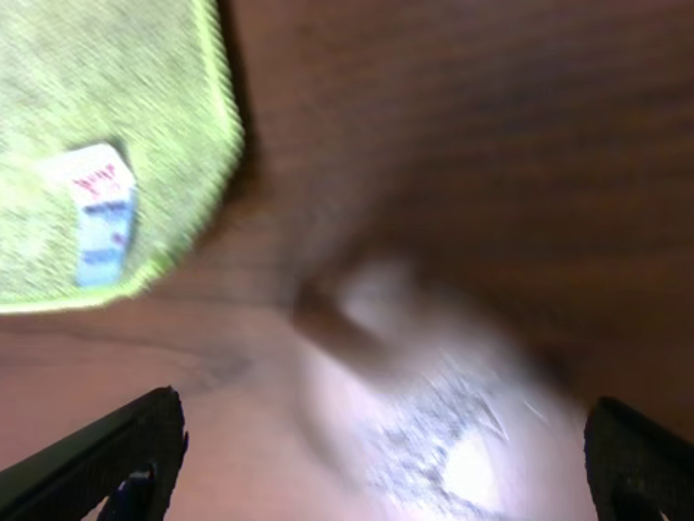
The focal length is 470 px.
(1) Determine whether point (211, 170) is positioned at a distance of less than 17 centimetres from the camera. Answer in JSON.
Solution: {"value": true}
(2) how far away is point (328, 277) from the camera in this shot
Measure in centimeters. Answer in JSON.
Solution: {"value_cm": 12}
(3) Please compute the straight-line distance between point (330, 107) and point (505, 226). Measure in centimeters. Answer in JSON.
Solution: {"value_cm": 5}
